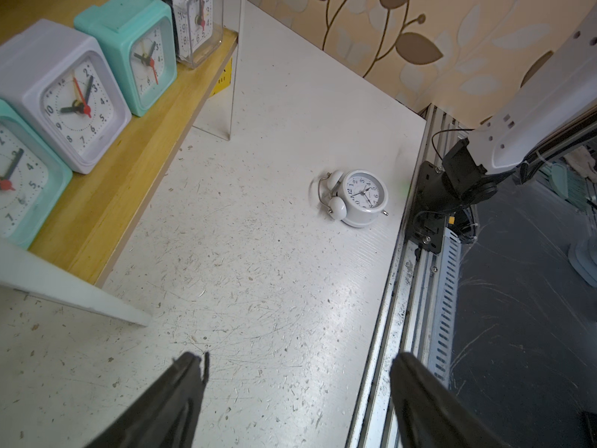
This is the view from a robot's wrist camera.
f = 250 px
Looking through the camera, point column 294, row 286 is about 35.6 centimeters away.
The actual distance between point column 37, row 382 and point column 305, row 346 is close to 27.8 centimeters.
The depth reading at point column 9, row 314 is 25.4 centimeters.
